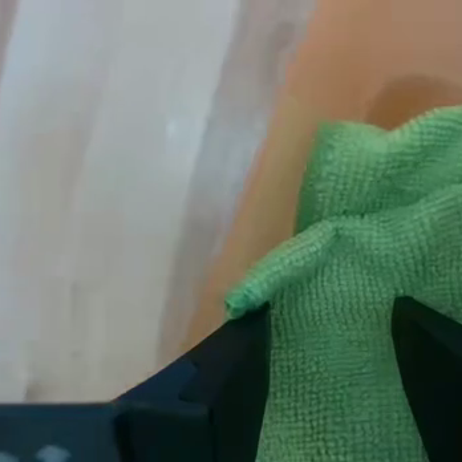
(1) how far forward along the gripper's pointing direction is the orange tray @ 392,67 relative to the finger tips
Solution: About 0.059 meters along the axis.
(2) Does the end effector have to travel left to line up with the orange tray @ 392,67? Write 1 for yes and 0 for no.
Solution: 0
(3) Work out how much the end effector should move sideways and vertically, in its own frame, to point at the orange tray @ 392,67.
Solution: You'd move 0.024 meters to the right and 0.062 meters up.
